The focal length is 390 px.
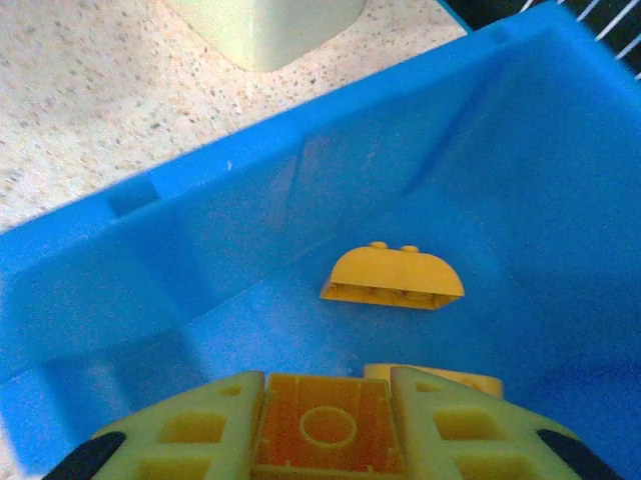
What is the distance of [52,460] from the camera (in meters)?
0.12

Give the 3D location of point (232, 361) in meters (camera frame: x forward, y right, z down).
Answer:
(0.188, -0.043, 0.057)

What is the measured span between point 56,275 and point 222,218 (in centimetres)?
4.6

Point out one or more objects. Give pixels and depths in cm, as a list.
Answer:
- yellow-orange lego [329,418]: 7.5 cm
- curved yellow lego [393,275]: 18.4 cm

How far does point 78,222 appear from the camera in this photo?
92mm

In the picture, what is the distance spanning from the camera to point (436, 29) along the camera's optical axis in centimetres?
30.5

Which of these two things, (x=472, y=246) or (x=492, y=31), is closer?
(x=492, y=31)

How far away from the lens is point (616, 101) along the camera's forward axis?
0.14 m

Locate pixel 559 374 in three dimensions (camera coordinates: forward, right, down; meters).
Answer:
(0.206, 0.126, 0.069)

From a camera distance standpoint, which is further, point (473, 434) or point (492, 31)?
point (492, 31)

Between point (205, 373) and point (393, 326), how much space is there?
0.10 m

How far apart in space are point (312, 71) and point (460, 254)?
15.7 cm

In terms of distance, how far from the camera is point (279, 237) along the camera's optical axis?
0.17 meters

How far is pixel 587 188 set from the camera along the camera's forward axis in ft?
0.54

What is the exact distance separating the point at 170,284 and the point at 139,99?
152 mm

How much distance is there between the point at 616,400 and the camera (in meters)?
0.15

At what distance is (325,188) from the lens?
0.15 metres

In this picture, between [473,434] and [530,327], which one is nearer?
[473,434]
